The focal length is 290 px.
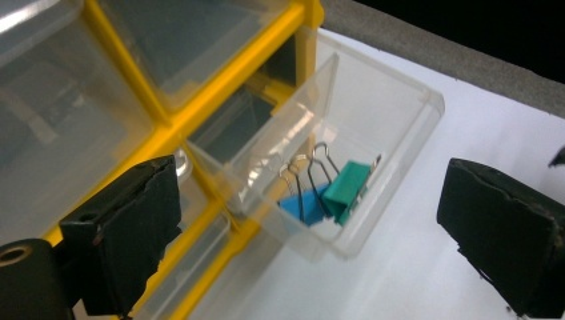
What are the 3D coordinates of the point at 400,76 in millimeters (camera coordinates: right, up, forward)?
(75, 53, 184)

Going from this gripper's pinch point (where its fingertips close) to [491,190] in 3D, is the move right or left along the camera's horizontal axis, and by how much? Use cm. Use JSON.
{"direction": "right", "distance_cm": 4.3}

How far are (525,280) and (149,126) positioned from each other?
149mm

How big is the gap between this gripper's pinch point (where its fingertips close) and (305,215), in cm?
9.9

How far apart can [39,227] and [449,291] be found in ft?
1.130

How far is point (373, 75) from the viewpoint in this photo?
0.638 feet

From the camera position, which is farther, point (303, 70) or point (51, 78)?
point (303, 70)

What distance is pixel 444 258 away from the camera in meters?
0.313

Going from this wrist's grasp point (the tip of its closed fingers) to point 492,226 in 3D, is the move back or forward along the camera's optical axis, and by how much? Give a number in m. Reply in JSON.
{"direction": "back", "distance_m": 0.042}

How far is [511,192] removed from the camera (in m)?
0.068

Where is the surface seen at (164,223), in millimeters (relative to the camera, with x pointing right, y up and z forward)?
(-34, -18, 82)

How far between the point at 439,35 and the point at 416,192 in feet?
3.824

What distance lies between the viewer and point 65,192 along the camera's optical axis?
0.403 feet

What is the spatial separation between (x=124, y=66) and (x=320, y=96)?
0.141 metres

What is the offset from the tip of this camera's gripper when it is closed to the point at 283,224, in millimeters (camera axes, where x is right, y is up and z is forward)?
(-9, -29, 52)

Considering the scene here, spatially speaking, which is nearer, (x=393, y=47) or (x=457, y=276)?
(x=457, y=276)

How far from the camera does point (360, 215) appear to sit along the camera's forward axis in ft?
0.473

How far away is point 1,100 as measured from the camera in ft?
0.296

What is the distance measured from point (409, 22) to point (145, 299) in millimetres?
1446

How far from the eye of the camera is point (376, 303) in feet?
0.968

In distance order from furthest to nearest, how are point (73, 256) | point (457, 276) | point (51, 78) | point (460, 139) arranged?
point (460, 139) → point (457, 276) → point (51, 78) → point (73, 256)

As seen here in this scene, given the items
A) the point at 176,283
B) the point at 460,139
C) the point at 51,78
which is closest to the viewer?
the point at 51,78

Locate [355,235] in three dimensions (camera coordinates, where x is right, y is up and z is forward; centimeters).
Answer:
(3.5, -3.6, 14.1)

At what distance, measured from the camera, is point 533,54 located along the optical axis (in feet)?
3.543

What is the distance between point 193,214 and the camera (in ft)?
0.705

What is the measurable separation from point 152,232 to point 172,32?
0.092 meters

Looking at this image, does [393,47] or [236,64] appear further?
[393,47]
